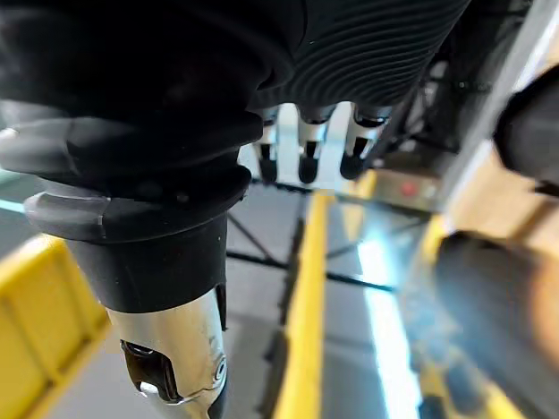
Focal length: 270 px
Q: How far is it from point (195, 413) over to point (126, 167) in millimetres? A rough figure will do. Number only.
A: 84
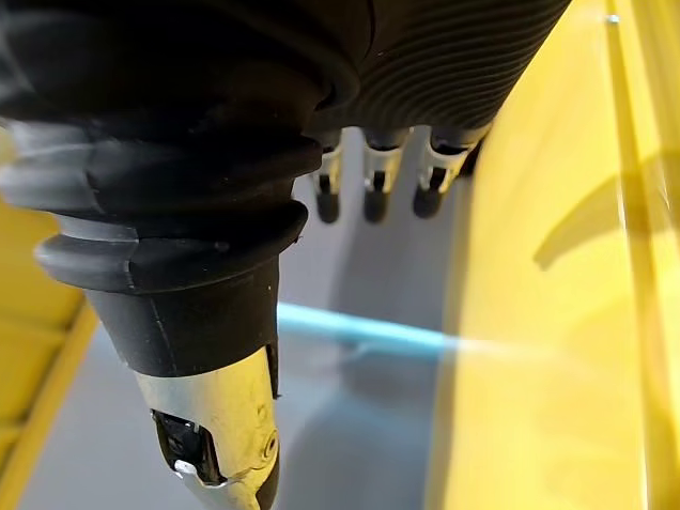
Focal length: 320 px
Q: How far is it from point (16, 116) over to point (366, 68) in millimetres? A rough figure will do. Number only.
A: 62
